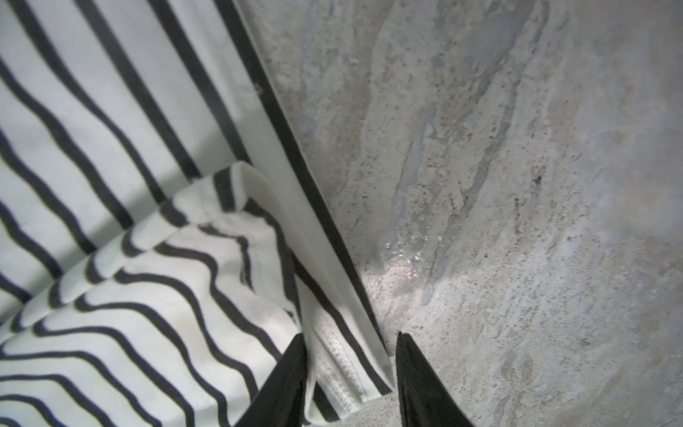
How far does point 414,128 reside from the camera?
0.089m

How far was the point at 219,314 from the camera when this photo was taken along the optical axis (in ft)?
0.332

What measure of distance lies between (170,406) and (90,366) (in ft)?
0.123

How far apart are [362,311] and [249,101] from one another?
92 millimetres

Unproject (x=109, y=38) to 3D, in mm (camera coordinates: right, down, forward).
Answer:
(-72, -51, 78)

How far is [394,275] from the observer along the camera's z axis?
0.352 ft

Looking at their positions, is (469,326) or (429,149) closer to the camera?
(429,149)

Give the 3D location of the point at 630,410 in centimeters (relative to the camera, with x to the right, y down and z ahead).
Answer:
(17.9, 11.5, 14.2)

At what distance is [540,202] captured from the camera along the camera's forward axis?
99mm

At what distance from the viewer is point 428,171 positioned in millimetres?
94

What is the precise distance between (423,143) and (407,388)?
76 millimetres

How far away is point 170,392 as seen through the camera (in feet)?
0.378

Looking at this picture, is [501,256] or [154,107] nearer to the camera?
[154,107]

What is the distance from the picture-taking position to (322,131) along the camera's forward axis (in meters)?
0.088

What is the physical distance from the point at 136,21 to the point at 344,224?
9.2 cm

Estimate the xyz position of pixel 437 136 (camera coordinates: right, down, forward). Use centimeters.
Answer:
(3.7, -2.7, 9.0)

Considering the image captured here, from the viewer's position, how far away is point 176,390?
11.5 centimetres

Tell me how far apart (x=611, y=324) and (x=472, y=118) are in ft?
0.433

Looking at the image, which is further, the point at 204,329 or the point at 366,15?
the point at 204,329

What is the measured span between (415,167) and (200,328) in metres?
0.109

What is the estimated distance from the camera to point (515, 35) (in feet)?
0.263
